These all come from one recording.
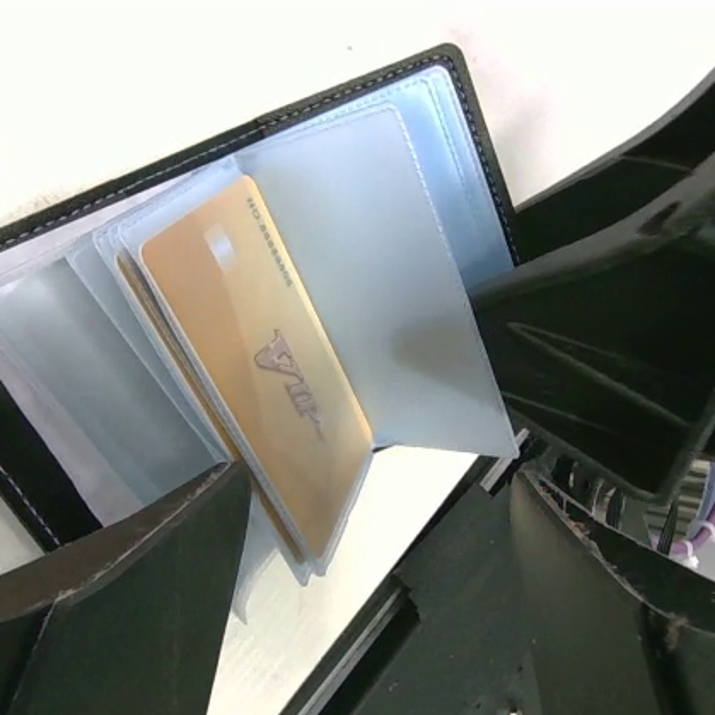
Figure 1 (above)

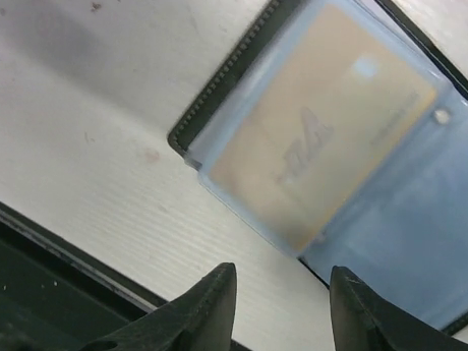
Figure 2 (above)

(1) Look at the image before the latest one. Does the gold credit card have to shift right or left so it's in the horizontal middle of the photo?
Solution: right
